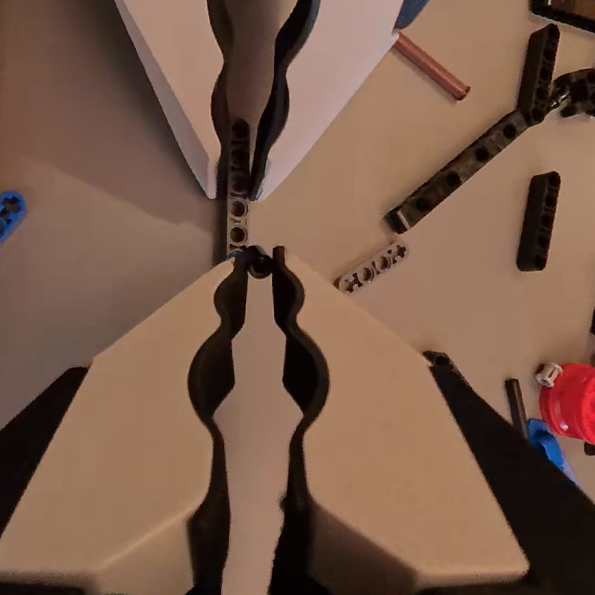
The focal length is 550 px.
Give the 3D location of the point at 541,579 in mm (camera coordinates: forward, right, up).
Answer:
(64, 28, -32)

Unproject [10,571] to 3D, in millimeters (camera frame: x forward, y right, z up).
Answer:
(60, -33, -32)

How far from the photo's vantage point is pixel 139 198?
0.166 metres

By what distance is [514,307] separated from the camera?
0.740 feet

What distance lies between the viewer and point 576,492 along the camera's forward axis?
0.249ft

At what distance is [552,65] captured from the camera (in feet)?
0.728

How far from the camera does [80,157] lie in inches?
6.25

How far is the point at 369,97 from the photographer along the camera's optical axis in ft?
0.651

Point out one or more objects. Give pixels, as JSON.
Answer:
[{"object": "small black pin", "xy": [258, 264]}]

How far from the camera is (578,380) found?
0.220 m

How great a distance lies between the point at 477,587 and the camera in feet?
0.208
